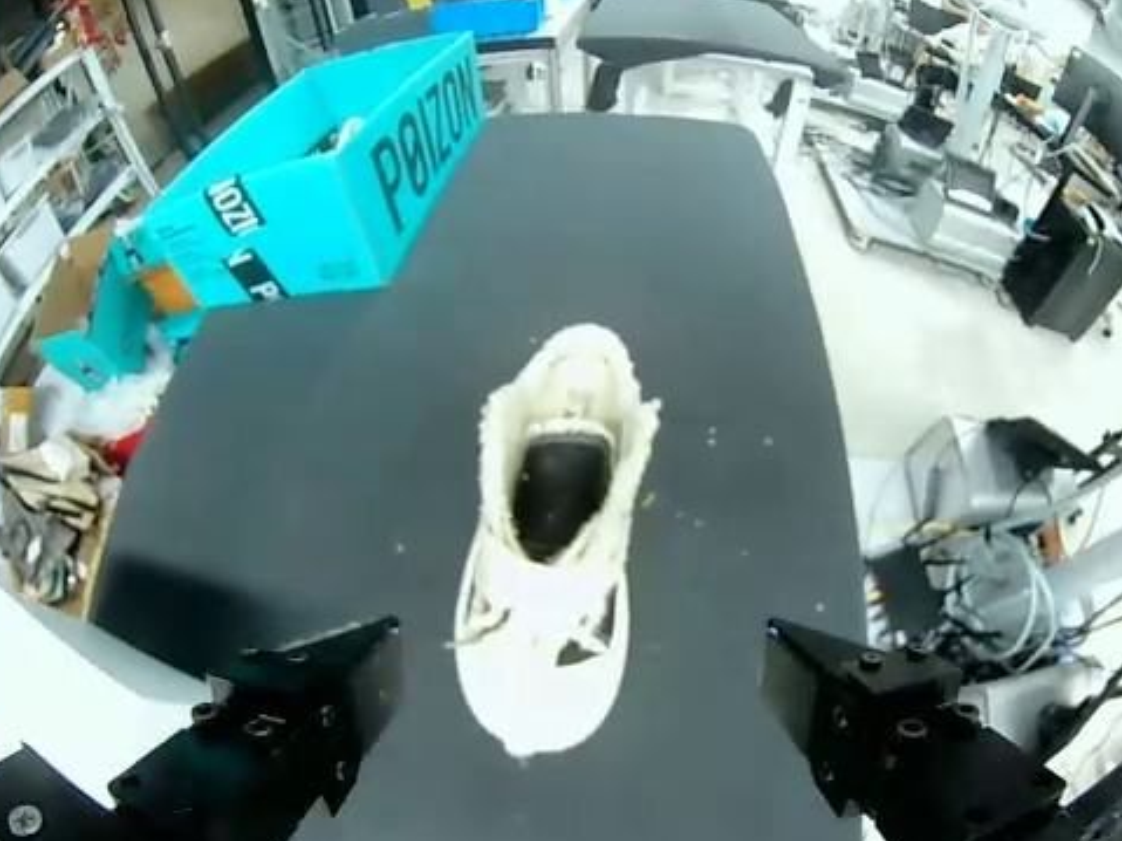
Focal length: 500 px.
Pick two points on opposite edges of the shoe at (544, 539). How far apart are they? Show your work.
Real size: about 7.4 cm
Endpoints: (476, 530), (627, 550)
Size in the image = sqrt((627 - 476)^2 + (550 - 530)^2) = 152 px
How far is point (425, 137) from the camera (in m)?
0.457
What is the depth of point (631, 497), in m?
0.235
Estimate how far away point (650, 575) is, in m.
0.310
